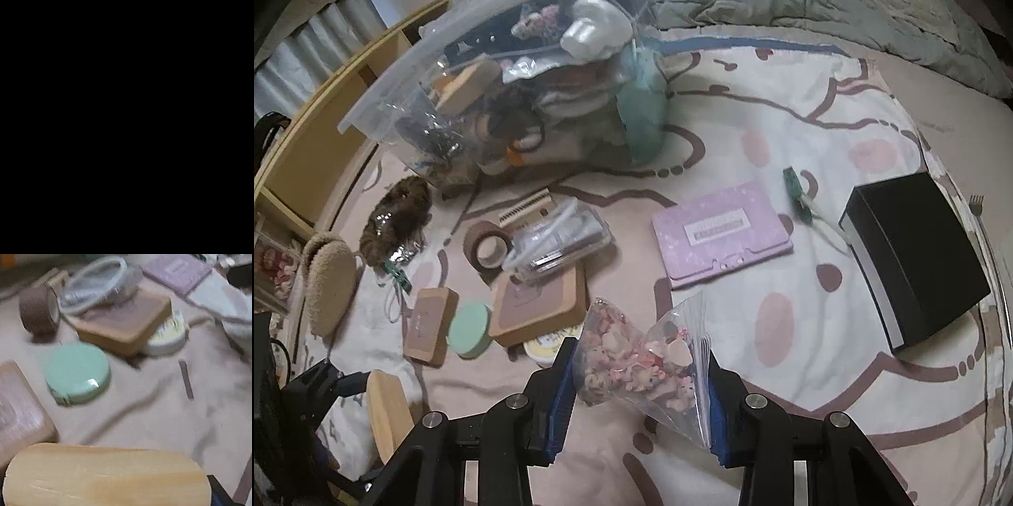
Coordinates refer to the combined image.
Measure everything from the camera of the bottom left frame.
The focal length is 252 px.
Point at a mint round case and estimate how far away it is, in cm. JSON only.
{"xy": [78, 374], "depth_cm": 18.2}
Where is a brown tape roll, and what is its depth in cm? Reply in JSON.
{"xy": [39, 311], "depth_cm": 19.0}
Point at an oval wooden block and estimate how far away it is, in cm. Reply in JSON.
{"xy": [106, 493], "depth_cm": 8.9}
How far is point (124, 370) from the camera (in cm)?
19.8
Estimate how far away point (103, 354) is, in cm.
18.9
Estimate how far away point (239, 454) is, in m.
0.165
